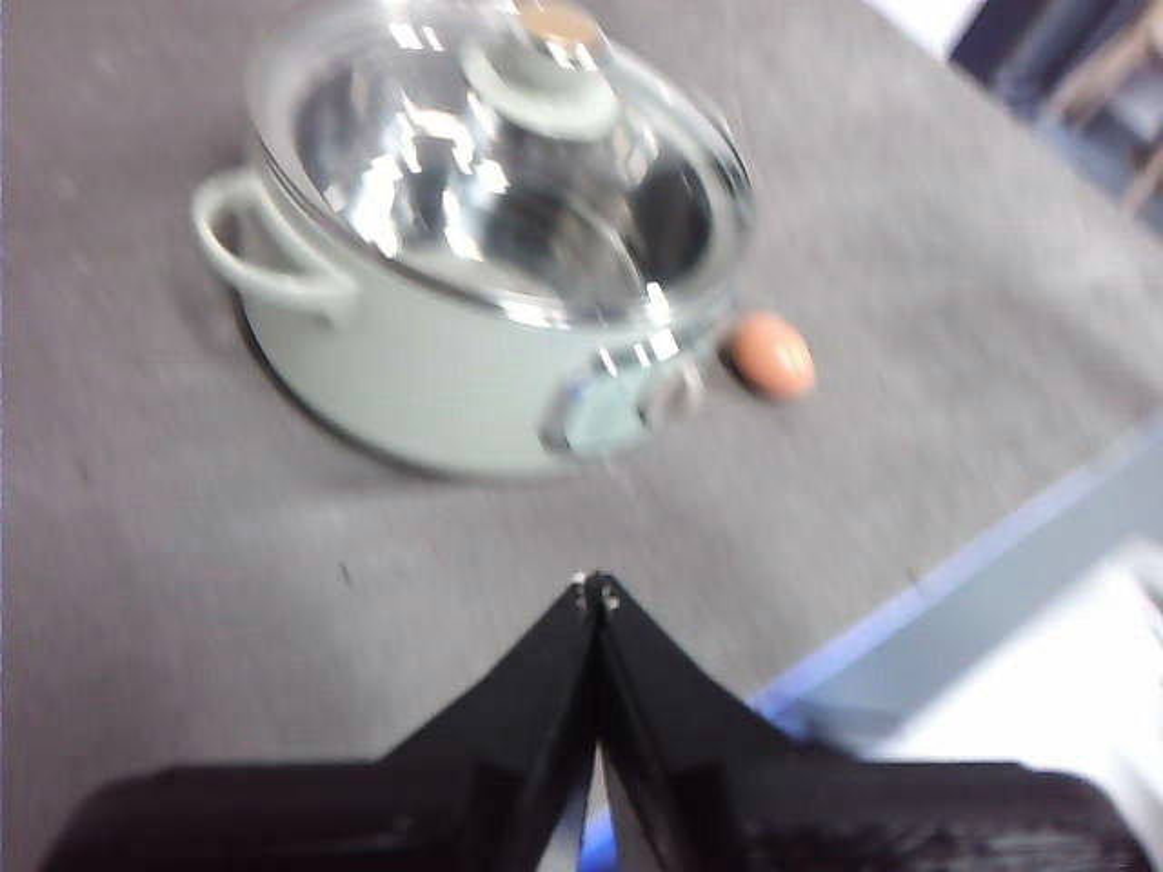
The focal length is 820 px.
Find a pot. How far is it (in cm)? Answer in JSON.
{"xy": [495, 222], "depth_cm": 50.3}
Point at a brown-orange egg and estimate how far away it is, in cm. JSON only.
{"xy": [769, 349], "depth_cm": 53.6}
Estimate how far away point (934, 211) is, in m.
0.76
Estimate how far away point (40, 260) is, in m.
0.43
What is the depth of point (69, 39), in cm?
53.6
